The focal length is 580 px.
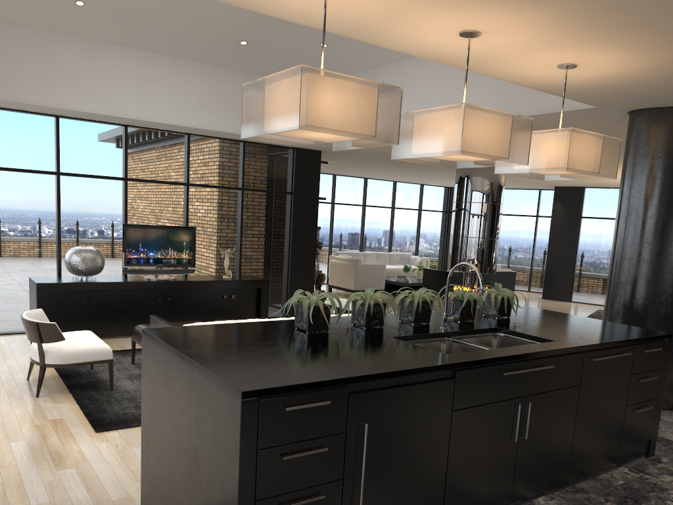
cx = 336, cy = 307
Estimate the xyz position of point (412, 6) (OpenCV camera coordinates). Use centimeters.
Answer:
(37, -148, 285)

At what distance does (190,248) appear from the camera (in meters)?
7.98

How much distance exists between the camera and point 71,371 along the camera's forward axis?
227 inches

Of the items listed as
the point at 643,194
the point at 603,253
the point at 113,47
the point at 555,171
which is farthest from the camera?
the point at 603,253

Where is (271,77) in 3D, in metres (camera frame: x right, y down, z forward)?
(-0.29, -1.02, 2.55)

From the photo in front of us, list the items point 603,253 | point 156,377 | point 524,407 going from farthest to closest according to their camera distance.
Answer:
1. point 603,253
2. point 524,407
3. point 156,377

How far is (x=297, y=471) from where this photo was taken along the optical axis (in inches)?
88.3

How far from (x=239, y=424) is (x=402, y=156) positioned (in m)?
1.90

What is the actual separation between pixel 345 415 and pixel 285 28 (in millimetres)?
5928

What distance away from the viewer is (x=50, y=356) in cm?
501

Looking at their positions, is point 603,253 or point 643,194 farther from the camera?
point 603,253

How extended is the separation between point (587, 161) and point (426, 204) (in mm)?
12968

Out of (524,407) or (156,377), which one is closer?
(156,377)

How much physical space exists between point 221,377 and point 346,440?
57 centimetres

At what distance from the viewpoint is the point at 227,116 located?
7.81 meters

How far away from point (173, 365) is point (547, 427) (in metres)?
2.00

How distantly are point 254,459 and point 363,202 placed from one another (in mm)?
13369

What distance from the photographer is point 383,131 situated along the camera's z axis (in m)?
2.63

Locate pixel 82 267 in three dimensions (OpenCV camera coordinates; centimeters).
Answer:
(-309, -49, 705)

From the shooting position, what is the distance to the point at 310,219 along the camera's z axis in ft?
31.0

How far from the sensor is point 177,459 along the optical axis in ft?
8.62

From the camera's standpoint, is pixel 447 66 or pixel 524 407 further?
pixel 447 66

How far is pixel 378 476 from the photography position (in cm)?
250
